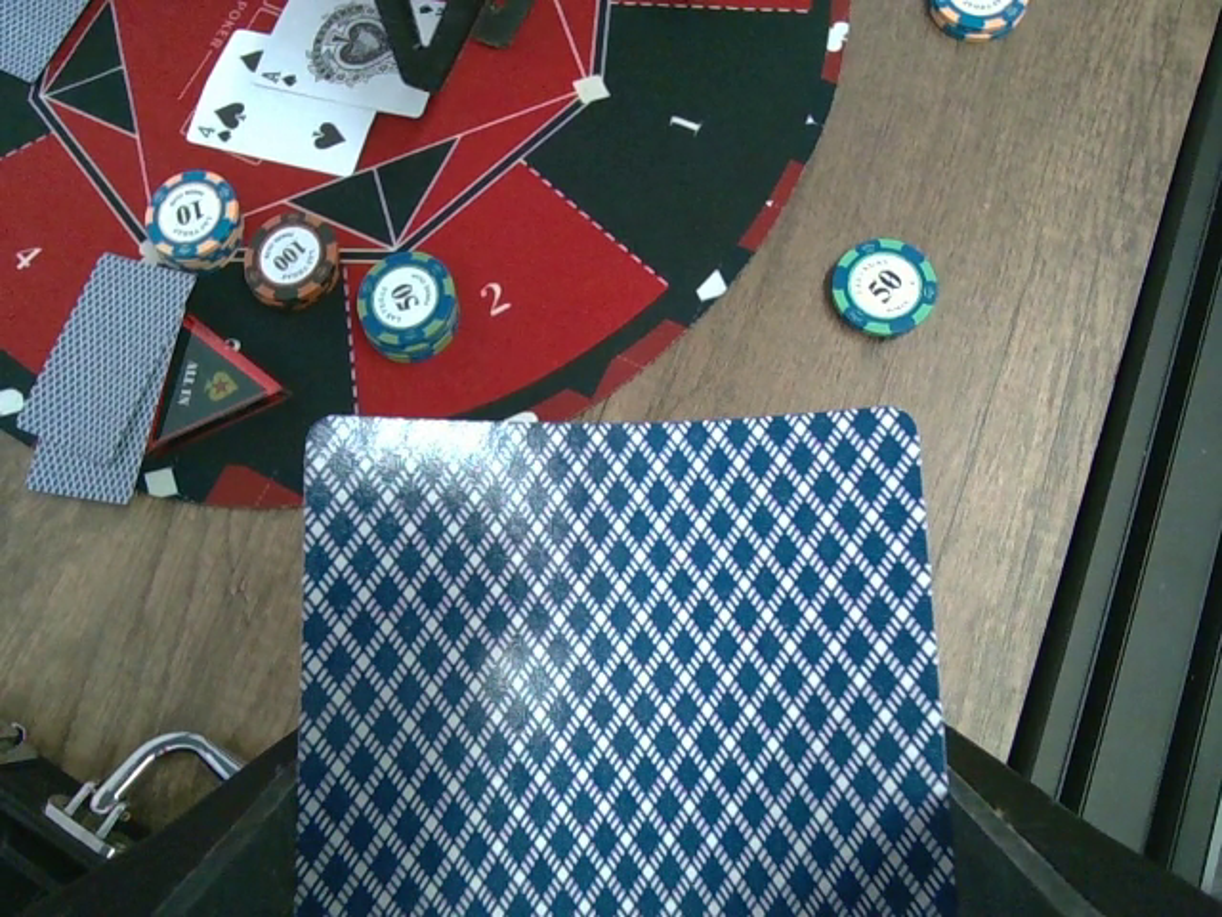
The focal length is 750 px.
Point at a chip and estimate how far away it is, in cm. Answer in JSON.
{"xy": [884, 285], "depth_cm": 29.0}
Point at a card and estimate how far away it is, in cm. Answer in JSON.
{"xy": [243, 119], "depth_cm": 33.7}
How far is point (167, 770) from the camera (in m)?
0.282
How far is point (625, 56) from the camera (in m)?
0.327
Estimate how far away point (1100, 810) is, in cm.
25.1
